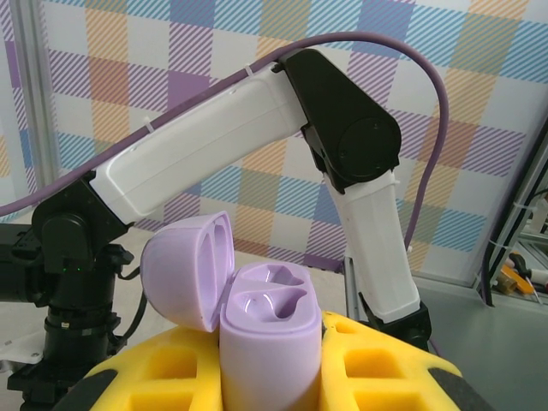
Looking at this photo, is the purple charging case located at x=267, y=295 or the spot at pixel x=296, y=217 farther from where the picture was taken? The spot at pixel x=296, y=217
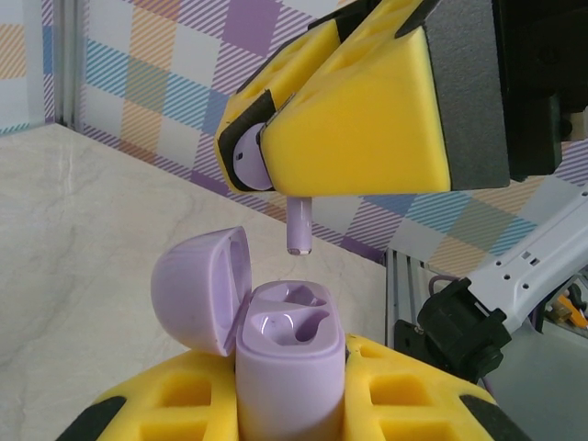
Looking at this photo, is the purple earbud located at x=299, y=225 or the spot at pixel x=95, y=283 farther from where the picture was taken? The spot at pixel x=95, y=283
